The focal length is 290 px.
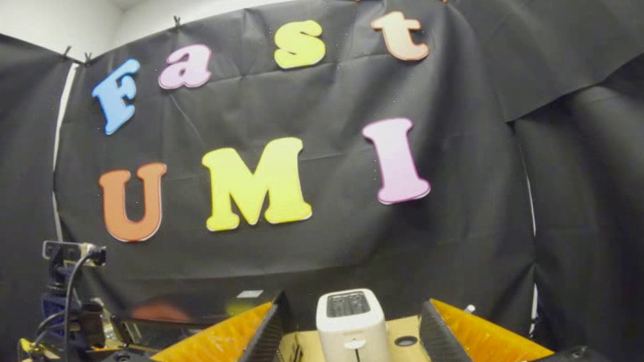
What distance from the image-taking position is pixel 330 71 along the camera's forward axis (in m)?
0.965

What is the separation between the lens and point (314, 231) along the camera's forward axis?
85.9 cm

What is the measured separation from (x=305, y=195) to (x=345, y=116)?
32.2cm

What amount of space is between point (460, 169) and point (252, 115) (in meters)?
0.725

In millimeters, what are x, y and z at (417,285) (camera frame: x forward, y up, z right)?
(792, -363, 290)

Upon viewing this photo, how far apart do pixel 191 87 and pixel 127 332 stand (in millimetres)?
937

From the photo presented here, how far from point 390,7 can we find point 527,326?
1.543m

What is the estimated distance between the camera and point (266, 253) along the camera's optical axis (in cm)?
85.4

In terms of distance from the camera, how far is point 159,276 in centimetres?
84.4

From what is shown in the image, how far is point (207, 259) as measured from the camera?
2.809ft

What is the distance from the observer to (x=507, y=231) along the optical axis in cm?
77.5

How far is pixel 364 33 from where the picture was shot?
3.223ft

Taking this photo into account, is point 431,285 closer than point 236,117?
Yes

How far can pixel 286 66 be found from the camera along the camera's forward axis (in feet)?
3.210

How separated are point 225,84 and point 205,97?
9.4cm

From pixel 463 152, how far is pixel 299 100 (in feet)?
1.926

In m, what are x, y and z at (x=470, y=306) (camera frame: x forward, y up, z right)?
(0.733, -0.443, 0.465)

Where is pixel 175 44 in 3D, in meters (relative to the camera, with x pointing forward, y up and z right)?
(0.991, 0.676, -0.638)

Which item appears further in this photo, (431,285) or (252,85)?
(252,85)

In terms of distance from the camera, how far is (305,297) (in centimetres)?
81.5
